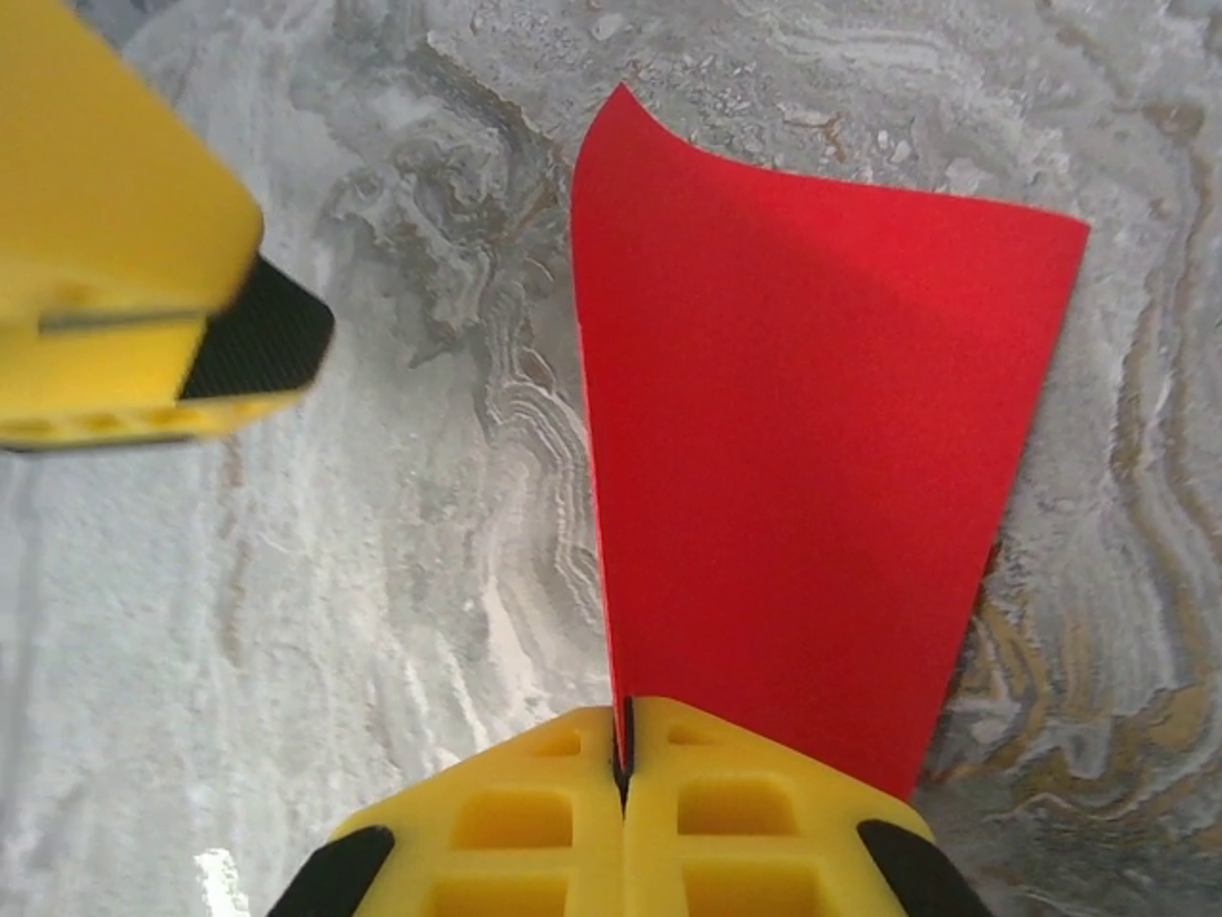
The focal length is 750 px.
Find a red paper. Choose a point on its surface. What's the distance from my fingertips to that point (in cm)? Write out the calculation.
Where the fingertips would meet: pixel (621, 741), depth ≈ 9.3 cm
Red paper: pixel (816, 354), depth ≈ 14.0 cm
Ahead = object depth - fingertip depth = 14.0 - 9.3 = 4.7 cm
Right of the fingertips ≈ 3.7 cm
Down from the fingertips ≈ -5.5 cm
Straight-line distance = √(ahead² + right² + down²) = √(4.7² + 3.7² + (-5.5)²) = 8.1 cm
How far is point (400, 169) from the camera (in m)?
0.24
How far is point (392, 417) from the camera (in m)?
0.20
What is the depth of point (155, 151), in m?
0.08
